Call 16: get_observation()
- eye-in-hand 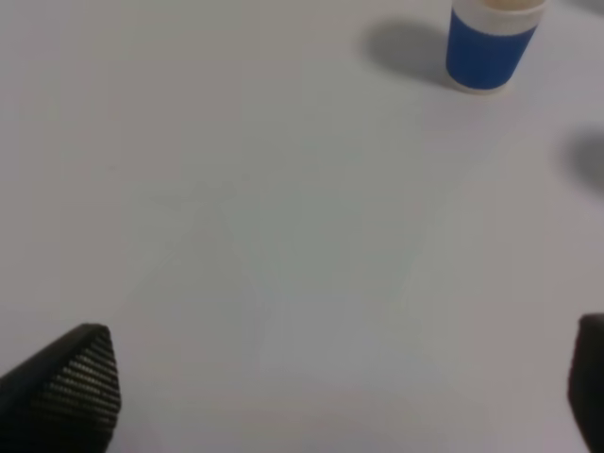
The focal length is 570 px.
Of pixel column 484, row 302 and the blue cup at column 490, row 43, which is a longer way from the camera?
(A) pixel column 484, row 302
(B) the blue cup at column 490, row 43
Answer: B
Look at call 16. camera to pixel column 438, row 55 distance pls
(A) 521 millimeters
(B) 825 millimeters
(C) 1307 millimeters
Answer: A
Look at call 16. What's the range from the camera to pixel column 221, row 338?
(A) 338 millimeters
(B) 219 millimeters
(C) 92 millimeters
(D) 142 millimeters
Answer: A
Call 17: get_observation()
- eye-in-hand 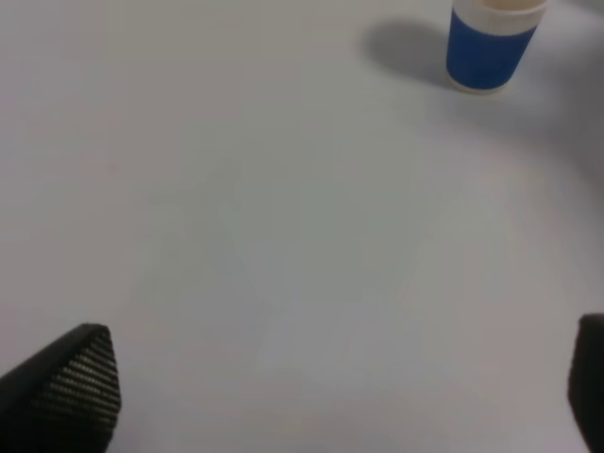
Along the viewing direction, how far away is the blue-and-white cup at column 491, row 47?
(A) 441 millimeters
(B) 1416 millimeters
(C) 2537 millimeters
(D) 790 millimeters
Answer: A
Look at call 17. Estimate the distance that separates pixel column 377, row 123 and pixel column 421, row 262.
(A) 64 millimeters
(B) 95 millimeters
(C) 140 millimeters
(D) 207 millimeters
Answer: C
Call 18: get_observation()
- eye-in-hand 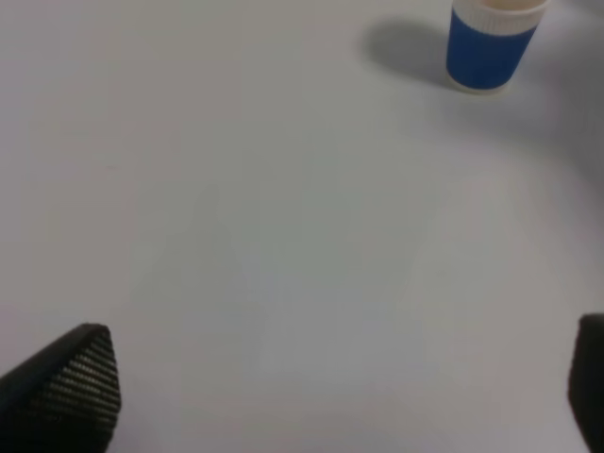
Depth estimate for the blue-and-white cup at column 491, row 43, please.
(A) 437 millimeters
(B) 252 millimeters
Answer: A
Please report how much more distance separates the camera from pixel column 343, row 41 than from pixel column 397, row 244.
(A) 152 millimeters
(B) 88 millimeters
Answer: A
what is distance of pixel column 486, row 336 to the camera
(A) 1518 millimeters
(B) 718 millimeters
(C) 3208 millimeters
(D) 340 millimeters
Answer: D
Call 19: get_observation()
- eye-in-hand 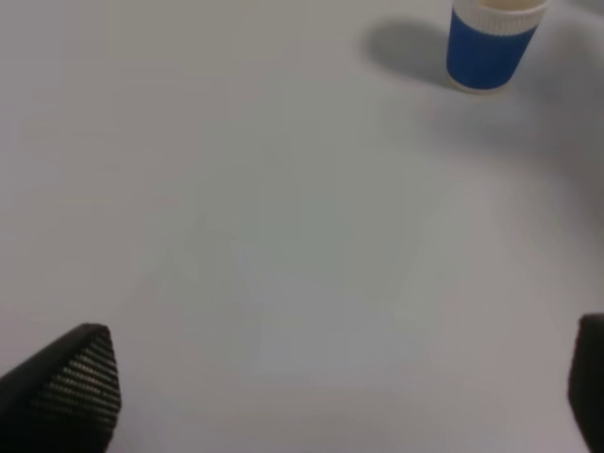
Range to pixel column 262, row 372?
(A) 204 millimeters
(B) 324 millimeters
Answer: B
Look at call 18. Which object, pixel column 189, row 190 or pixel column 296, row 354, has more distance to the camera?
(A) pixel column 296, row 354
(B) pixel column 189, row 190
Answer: B
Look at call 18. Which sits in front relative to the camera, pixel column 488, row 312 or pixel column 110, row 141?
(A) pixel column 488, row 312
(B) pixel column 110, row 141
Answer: A
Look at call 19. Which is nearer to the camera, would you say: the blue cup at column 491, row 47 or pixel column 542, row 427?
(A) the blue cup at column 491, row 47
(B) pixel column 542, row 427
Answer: B
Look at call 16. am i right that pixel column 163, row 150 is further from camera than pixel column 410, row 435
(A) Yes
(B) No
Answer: A
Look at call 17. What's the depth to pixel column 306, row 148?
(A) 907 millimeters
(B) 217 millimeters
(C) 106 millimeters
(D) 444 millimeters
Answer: D
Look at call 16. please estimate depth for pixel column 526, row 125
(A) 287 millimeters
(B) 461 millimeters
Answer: B
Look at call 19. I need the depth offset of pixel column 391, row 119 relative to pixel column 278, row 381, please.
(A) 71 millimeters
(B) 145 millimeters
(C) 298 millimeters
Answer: B
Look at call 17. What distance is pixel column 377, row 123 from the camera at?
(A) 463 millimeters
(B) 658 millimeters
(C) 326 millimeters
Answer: A
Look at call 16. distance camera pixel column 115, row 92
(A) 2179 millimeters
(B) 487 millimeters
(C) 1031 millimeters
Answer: B
